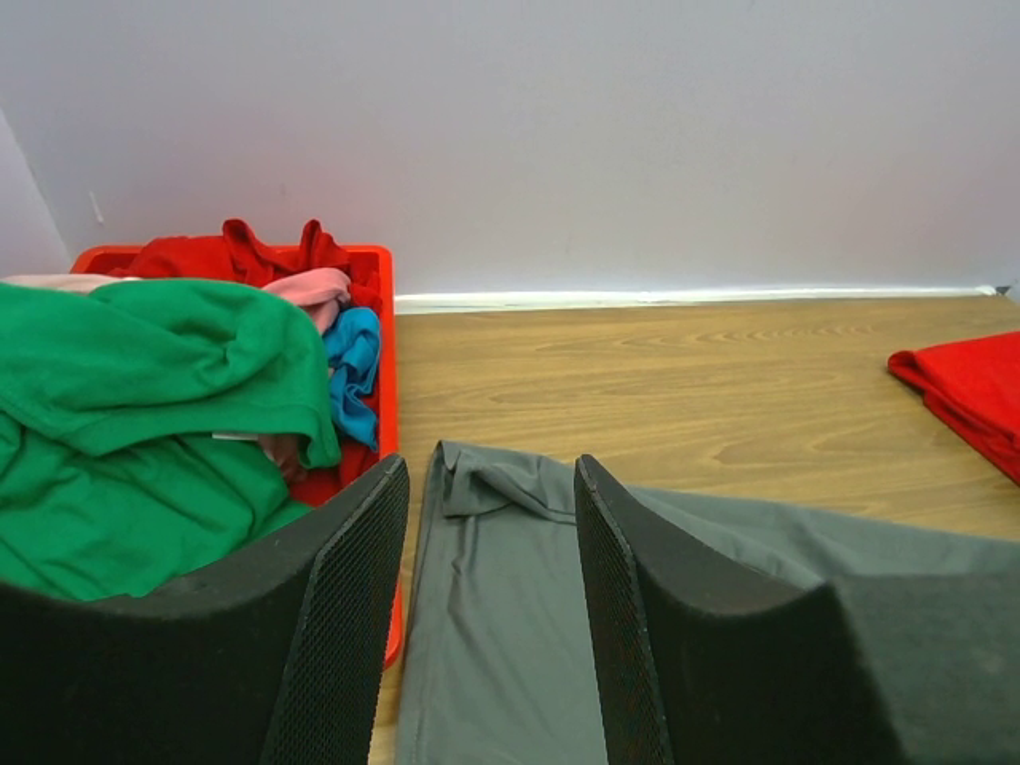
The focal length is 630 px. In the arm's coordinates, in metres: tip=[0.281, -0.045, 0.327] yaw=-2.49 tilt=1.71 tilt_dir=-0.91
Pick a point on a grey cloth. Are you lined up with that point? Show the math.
Grey cloth: pixel (501, 692)
Spot straight below the gripper: below the image
Error right in the image ≈ 0.027 m
Error up in the image ≈ 0.072 m
Image right, in the arm's axes = (cos(yaw), sin(yaw)) = (cos(-2.49), sin(-2.49)) = (-0.795, -0.606)
Image up, in the arm's axes = (-sin(yaw), cos(yaw)) = (0.606, -0.795)
Move = error right × image right + error up × image up = 0.027 × (-0.795, -0.606) + 0.072 × (0.606, -0.795) = (0.022, -0.074) m
Target = tip + move = (0.281, -0.045) + (0.022, -0.074) = (0.303, -0.119) m
Length of the move = √(0.022² + (-0.074)²) = 0.077 m
Lined up (within 0.02 m)? 0.077 ≥ 0.02, so no
